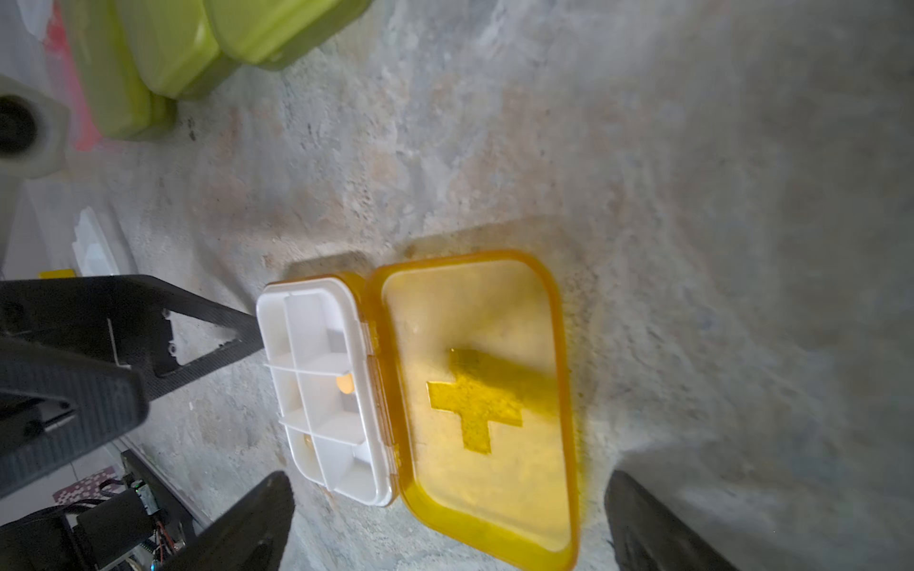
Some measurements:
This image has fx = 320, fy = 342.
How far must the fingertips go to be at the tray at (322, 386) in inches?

3.2 inches

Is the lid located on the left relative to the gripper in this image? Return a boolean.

False

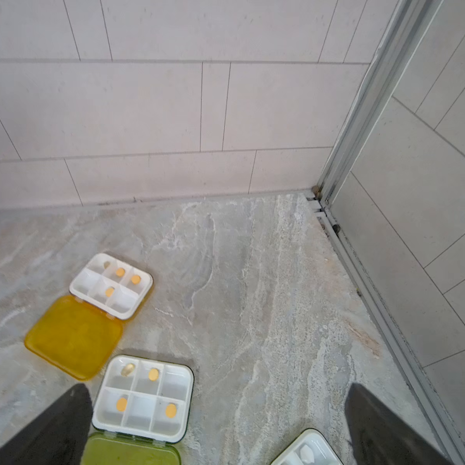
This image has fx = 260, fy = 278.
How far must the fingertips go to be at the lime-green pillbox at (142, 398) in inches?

8.9 inches

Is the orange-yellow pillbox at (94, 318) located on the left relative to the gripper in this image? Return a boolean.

True

